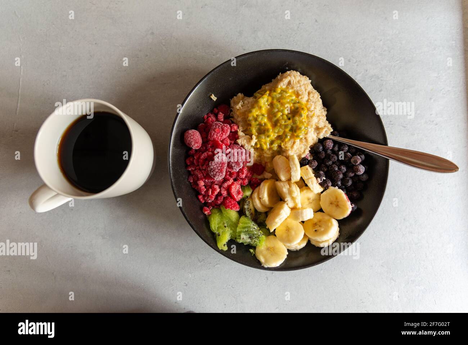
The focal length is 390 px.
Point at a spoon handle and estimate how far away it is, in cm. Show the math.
Location: (405, 156)
Endpoints: (328, 136), (458, 169)
Span in the image = √((458 − 328)² + (169 − 136)²) = 134 px
True span ≈ 12.4 cm
Depth = focal length × true span ÷ span in the image = 390 × 12.4 ÷ 134 = 36.1 cm
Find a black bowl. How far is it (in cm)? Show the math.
Location: (338, 115)
Endpoints: (174, 120), (387, 162)
Span in the image = √((387 − 174)² + (162 − 120)²) = 217 px
True span ≈ 20.9 cm
Depth = focal length × true span ÷ span in the image = 390 × 20.9 ÷ 217 = 37.6 cm
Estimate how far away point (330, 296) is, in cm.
42.1
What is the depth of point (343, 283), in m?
0.422
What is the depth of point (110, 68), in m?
0.416
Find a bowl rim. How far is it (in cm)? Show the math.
Location: (221, 251)
Endpoints: (242, 54), (302, 268)
Span in the image = √((302 − 242)² + (268 − 54)²) = 222 px
True span ≈ 20.6 cm
Depth = focal length × true span ÷ span in the image = 390 × 20.6 ÷ 222 = 36.2 cm
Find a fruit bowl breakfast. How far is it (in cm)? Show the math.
Location: (277, 160)
Endpoints: (259, 51), (294, 267)
Span in the image = √((294 − 259)² + (267 − 51)²) = 219 px
True span ≈ 21.0 cm
Depth = focal length × true span ÷ span in the image = 390 × 21.0 ÷ 219 = 37.4 cm
